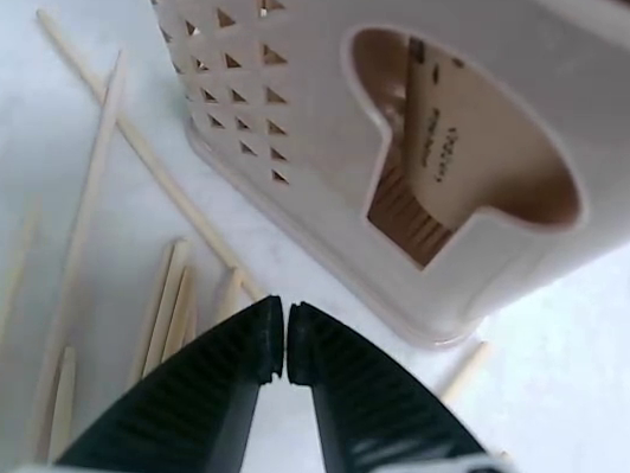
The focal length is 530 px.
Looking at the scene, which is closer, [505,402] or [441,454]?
[441,454]

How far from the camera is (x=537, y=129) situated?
3.33 inches

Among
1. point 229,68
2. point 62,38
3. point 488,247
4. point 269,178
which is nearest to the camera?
point 488,247

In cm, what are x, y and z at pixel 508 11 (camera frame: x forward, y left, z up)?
(6.8, -2.4, 2.8)

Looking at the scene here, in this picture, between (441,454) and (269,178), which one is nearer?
(441,454)

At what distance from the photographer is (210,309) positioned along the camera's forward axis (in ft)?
0.674

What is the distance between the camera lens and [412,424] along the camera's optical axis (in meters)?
0.092

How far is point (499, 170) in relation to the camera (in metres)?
0.100

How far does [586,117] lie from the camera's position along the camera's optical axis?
73 mm

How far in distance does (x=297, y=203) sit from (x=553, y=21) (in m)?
0.132

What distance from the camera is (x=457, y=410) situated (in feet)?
0.638

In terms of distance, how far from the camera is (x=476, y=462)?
8.0 cm

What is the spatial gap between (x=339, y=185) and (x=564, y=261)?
0.065m

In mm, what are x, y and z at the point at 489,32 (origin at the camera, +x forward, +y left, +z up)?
(73, -24, 28)

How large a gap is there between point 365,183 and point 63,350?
133mm

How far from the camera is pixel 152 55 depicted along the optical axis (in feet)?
0.842

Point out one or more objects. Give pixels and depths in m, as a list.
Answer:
- loose chopsticks (108, 120): 0.239 m
